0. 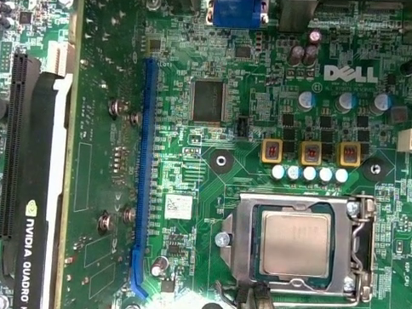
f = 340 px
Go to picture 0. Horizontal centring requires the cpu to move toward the left.
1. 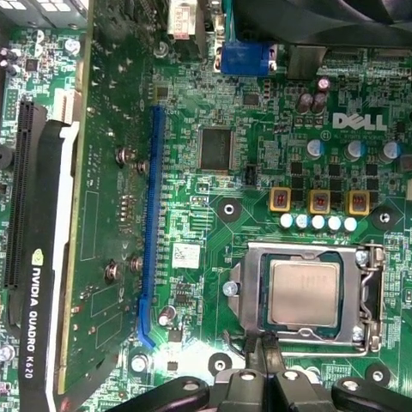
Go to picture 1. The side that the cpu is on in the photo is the right.
